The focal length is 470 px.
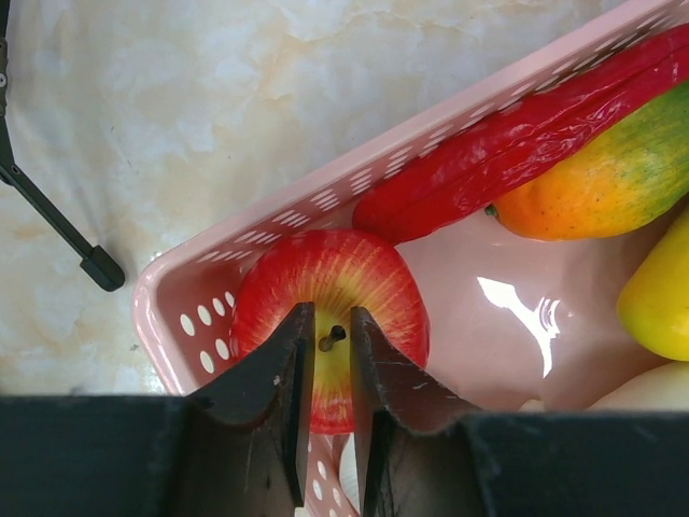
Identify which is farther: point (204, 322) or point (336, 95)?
point (336, 95)

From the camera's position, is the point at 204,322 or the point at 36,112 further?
the point at 36,112

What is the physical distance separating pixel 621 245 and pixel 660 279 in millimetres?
39

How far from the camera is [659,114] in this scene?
0.545 ft

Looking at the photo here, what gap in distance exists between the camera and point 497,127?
0.543ft

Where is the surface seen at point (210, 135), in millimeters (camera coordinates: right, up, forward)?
(-66, 60, 226)

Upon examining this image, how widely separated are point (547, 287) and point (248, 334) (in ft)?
0.477

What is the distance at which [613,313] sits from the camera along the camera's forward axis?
0.736 feet

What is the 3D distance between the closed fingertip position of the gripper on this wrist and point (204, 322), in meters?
0.054

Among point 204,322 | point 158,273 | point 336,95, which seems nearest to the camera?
point 158,273

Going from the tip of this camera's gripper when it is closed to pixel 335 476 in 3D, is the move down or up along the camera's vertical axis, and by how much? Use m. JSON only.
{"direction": "down", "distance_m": 0.086}

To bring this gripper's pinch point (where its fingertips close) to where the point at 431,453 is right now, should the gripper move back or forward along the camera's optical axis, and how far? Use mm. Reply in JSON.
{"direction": "back", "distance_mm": 103}

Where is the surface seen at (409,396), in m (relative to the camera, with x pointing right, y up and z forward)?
(0.011, -0.023, 0.078)

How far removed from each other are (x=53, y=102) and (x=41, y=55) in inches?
0.95

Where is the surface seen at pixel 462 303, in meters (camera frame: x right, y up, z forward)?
(0.056, -0.021, 0.226)

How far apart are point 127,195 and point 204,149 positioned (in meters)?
0.045

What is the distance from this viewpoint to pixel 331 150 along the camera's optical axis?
225 millimetres

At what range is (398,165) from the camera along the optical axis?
0.598ft

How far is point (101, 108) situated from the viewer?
226mm

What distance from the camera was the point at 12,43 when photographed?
225mm

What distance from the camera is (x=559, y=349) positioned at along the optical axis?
22.6 cm

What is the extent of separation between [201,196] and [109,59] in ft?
0.268

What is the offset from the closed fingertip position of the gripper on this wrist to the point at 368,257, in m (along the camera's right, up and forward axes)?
(0.013, 0.019, 0.011)

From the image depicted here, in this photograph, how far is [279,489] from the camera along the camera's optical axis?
0.253 ft

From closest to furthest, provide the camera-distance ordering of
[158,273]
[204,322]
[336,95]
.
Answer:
[158,273] < [204,322] < [336,95]

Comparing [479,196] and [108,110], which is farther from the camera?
[108,110]

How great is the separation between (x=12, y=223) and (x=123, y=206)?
0.060m
